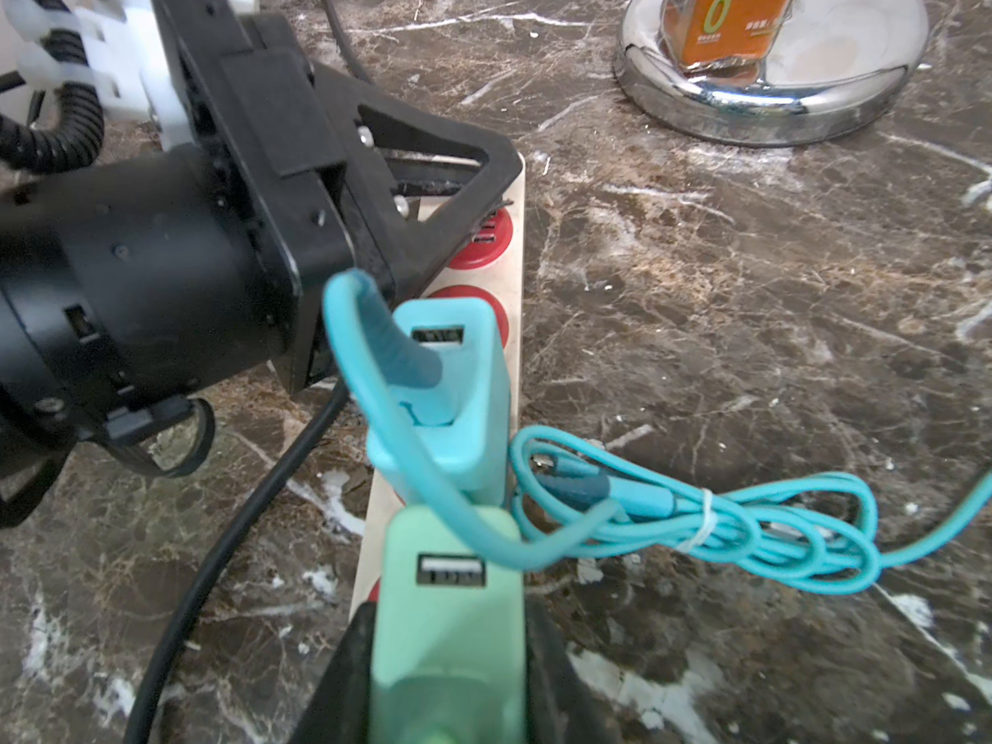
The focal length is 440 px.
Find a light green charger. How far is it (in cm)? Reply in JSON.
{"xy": [447, 717], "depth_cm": 6.9}
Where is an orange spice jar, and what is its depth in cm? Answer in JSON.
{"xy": [721, 21], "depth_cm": 19.3}
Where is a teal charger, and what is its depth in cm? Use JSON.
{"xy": [460, 410], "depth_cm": 9.1}
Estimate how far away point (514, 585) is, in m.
0.08
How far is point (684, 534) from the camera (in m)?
0.12
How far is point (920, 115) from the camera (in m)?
0.21
